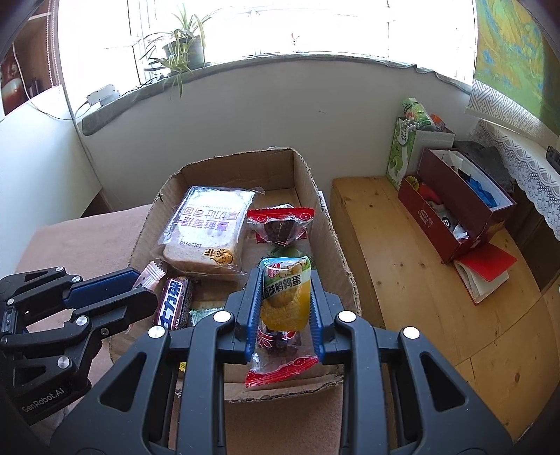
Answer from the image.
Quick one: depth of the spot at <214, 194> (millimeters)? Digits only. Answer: 241
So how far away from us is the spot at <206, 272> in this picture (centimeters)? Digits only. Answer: 18.7
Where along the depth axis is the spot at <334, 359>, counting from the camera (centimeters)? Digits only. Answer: 6.6
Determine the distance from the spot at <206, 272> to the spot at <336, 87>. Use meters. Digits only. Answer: 0.610
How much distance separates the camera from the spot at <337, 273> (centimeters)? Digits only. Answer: 15.1
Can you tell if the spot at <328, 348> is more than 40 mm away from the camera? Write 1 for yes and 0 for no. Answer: 1
